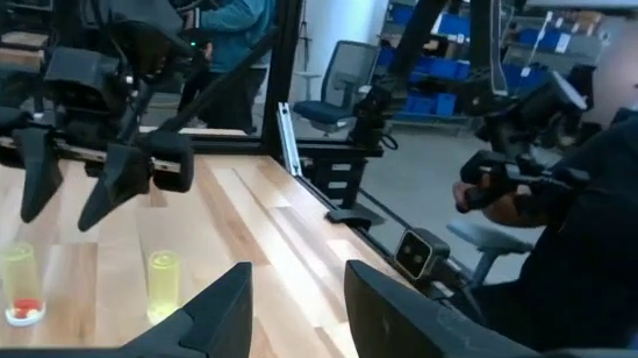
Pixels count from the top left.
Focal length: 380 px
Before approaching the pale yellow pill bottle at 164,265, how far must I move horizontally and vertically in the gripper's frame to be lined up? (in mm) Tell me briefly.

Shift 90 mm left and 81 mm down.

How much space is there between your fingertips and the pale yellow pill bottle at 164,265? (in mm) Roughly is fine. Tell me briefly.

approx 200 mm

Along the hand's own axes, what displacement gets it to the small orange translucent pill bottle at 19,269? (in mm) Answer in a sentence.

It's 194 mm left, 77 mm down and 146 mm forward in the gripper's frame.

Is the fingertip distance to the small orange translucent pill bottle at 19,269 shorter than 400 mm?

yes

